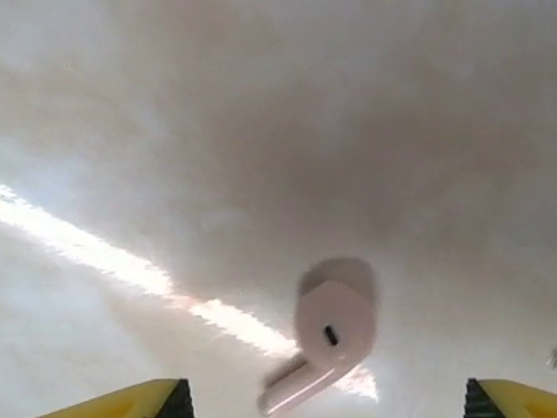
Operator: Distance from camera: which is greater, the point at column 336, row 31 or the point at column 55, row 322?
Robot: The point at column 55, row 322 is further away.
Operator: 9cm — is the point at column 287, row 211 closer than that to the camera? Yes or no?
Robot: No
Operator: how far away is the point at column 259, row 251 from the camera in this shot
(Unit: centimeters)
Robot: I'd estimate 12.2cm.
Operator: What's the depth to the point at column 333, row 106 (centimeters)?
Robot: Roughly 11.2cm from the viewpoint.
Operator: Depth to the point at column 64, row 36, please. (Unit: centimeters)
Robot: The camera is 11.2cm from the point at column 64, row 36.
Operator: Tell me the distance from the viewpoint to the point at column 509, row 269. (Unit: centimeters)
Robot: Its depth is about 11.9cm.
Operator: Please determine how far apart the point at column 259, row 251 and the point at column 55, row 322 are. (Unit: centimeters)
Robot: The distance is about 4.5cm.
